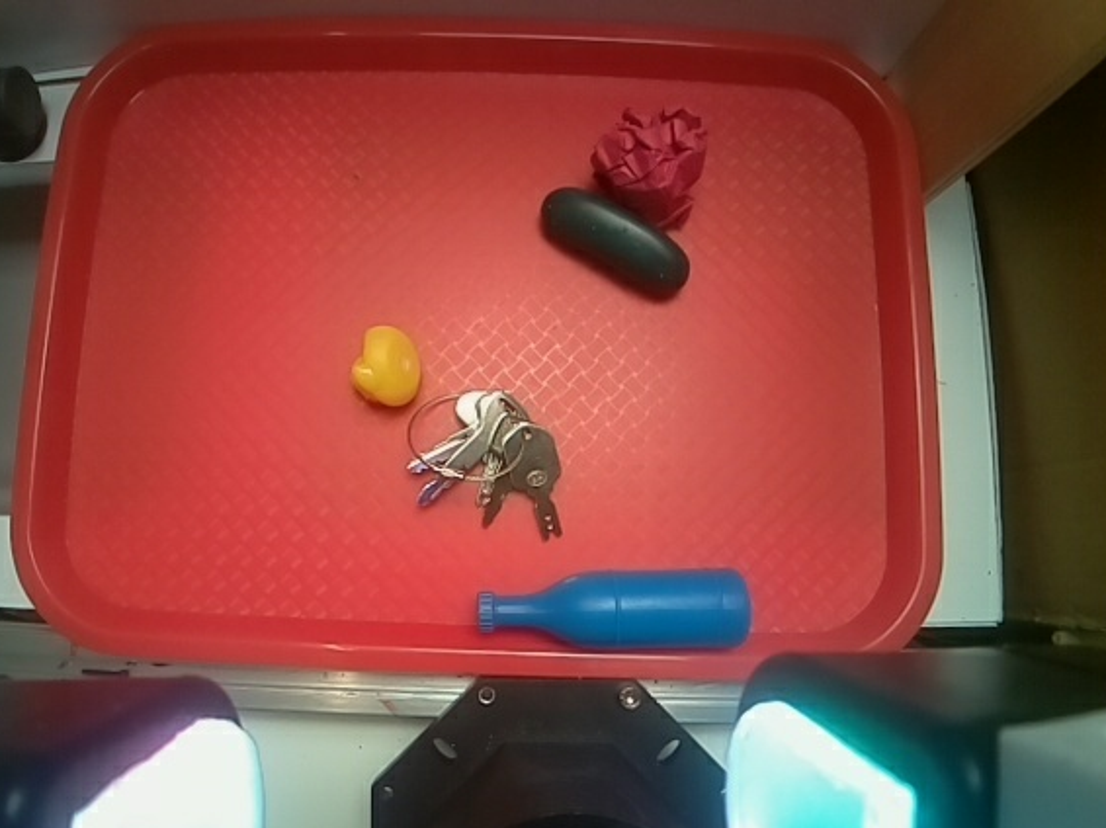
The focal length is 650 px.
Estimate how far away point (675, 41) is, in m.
0.29
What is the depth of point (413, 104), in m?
0.31
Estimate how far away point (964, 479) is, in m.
0.28
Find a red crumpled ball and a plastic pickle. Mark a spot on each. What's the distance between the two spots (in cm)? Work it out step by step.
Red crumpled ball: pixel (651, 165), depth: about 27.8 cm
Plastic pickle: pixel (614, 243), depth: about 28.3 cm
Gap in the image plane: about 3.8 cm
Depth gap = 28.3 - 27.8 = 0.5 cm
Total distance = sqrt(gap in the image plane^2 + depth gap^2) = sqrt(3.8^2 + 0.5^2) = 3.8 cm
